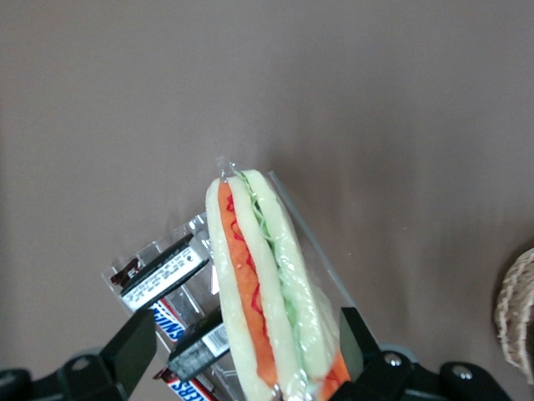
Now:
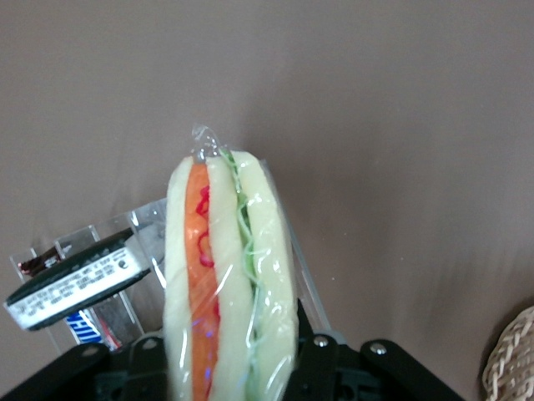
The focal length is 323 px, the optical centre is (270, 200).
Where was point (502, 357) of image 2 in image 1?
[504, 297]
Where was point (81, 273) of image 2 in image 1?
[163, 268]
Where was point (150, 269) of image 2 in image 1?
[209, 259]
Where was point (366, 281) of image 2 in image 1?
[378, 251]
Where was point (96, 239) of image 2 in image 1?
[160, 250]
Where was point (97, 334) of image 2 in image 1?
[172, 322]
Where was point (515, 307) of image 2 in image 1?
[512, 253]
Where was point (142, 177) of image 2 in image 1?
[185, 198]
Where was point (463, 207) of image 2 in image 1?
[449, 177]
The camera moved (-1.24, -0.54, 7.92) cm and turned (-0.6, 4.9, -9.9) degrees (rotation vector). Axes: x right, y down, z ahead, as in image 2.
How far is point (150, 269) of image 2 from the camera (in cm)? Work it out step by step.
Match in image 1: (209, 259)
Lens distortion: small
Corrected for the turn = (209, 259) rotated by (0.6, -4.9, 9.9) degrees = (171, 243)
Shift in y = 243 - 269 = -26 px
Pixels from centre = 243 - 200 = 43 px
Depth = (focal length × move down - pixels from centre × move ahead) / shift = (323 × (-0.54) - 43 × 7.92) / (-26) = (-174.42 - 340.56) / (-26) = -514.98 / (-26) = 19.8 cm
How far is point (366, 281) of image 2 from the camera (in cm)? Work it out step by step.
Match in image 1: (378, 251)
Lens distortion: small
Corrected for the turn = (378, 251) rotated by (0.6, -4.9, 9.9) degrees = (338, 261)
Shift in x = 338 - 366 = -28 px
Pixels from centre = 338 - 270 = 68 px
Depth = (focal length × move right - pixels from centre × move ahead) / shift = (323 × (-1.24) - 68 × 7.92) / (-28) = (-400.52 - 538.56) / (-28) = -939.08 / (-28) = 33.5 cm
